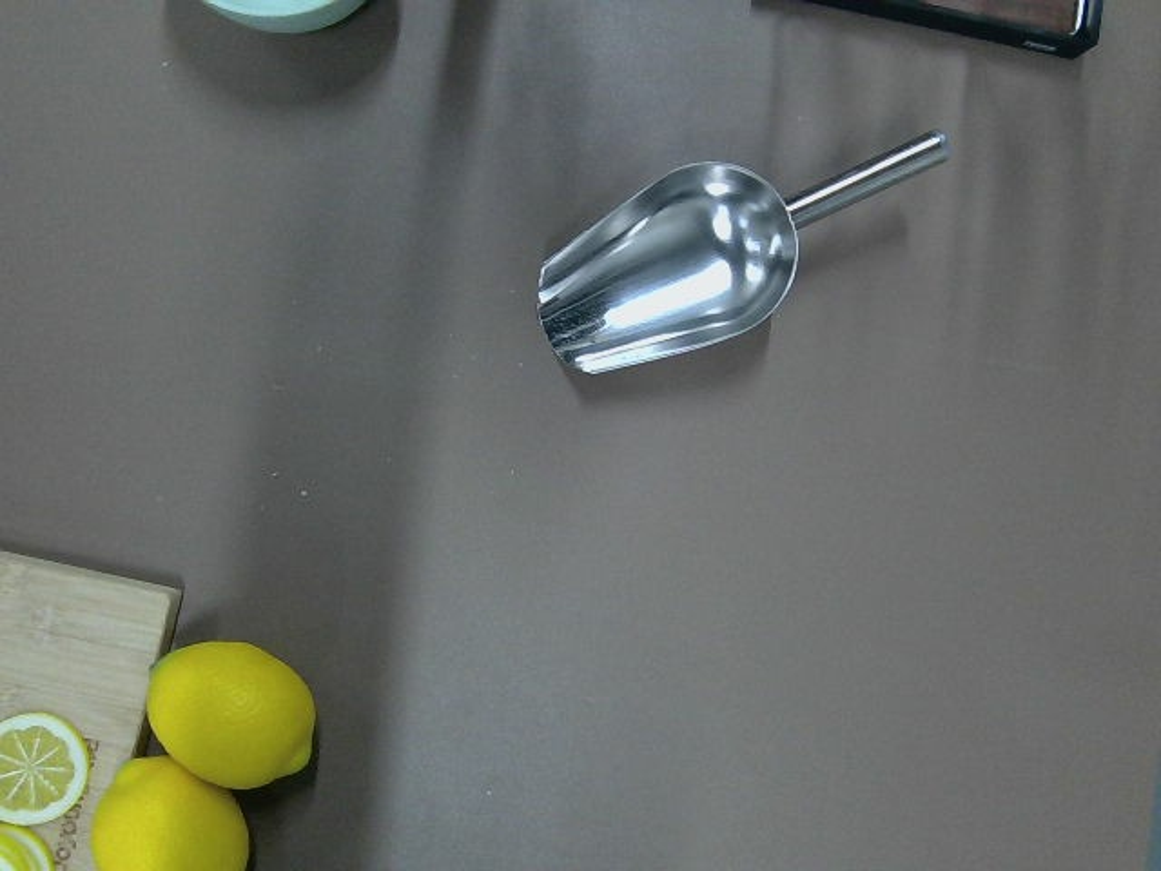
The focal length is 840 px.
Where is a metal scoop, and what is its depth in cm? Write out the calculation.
Pixel: (692, 262)
Opposite edges: (546, 332), (942, 134)
Apparent span = √((942 − 546)² + (332 − 134)²) = 443 px
Actual span ≈ 24.1 cm
Depth = focal length × actual span ÷ apparent span = 840 × 24.1 ÷ 443 = 45.7 cm
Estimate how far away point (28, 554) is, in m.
0.467
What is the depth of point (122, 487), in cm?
47.3
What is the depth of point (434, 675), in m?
0.479
